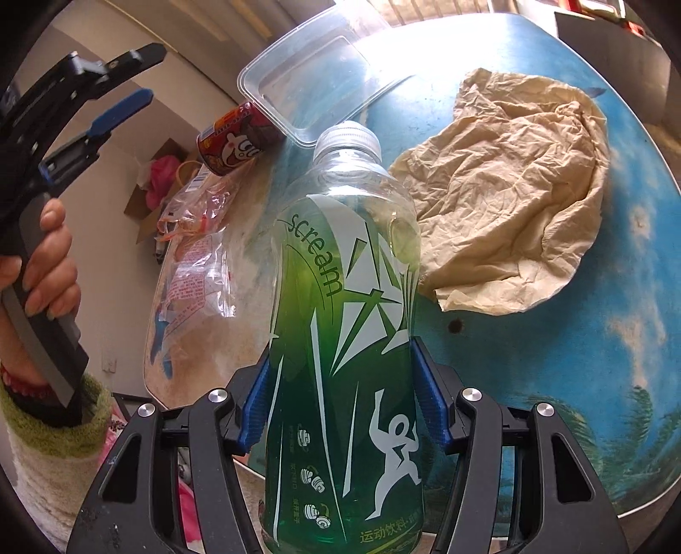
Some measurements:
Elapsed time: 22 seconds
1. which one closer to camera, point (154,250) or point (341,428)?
point (341,428)
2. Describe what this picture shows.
A black and blue gripper holds a green-labelled drink bottle over a worn blue table with a clear plastic container, a red can, plastic wrappers and crumpled brown paper, while a hand holds another gripper at the left.
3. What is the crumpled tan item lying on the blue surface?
A crumpled paper bag
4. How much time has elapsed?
22 seconds
